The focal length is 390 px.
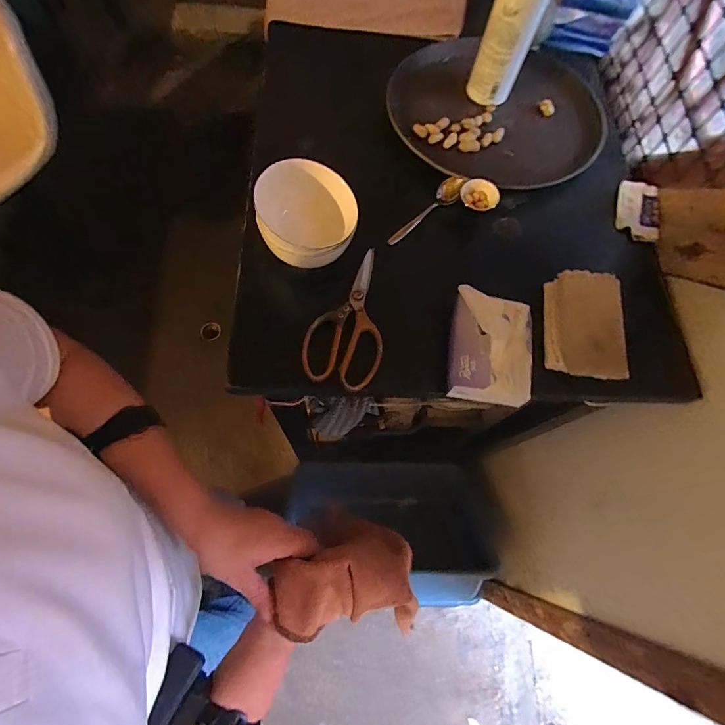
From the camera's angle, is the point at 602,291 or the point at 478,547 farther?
the point at 478,547

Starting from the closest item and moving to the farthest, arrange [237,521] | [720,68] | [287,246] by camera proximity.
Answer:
[237,521]
[287,246]
[720,68]

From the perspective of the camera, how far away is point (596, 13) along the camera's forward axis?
28.25 inches

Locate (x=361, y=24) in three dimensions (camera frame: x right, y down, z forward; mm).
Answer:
(-4, -639, 757)

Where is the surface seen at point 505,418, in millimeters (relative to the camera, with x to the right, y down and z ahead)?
(398, 161, 1100)

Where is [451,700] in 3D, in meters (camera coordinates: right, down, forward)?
(0.274, 1.057, 1.178)

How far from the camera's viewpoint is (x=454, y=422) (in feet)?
3.816

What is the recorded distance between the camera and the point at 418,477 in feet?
3.949

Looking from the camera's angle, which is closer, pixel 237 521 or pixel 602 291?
pixel 237 521

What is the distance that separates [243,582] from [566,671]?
61.88 inches

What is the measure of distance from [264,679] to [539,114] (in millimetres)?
879

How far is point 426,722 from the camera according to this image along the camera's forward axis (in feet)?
3.794

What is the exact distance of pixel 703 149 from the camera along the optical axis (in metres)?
0.590

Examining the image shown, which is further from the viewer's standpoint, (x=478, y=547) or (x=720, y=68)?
(x=478, y=547)

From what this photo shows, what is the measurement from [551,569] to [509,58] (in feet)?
3.396

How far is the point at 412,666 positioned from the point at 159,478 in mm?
1261

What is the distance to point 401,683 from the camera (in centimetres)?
118.7

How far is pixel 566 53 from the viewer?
2.565 feet

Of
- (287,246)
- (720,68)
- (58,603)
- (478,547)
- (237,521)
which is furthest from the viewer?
(478,547)

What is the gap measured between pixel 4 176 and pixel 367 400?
1168mm

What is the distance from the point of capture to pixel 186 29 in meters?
2.017

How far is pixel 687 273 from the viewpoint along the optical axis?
55.4cm

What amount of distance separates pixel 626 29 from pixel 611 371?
69.1 cm
